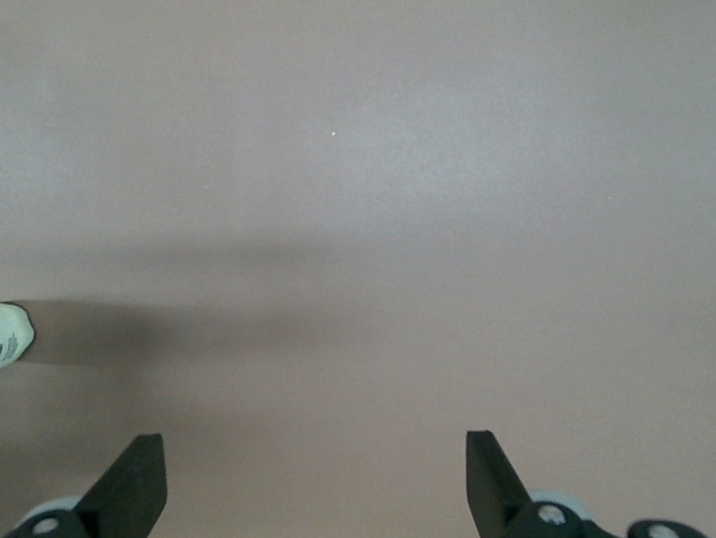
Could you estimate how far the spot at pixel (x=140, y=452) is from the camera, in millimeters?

137 millimeters

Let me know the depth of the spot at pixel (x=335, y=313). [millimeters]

597 millimeters

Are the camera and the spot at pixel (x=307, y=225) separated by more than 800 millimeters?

nope

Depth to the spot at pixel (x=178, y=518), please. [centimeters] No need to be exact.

63 centimeters

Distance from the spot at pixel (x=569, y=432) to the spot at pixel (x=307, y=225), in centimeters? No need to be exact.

40 centimeters

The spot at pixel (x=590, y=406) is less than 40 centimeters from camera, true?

nope

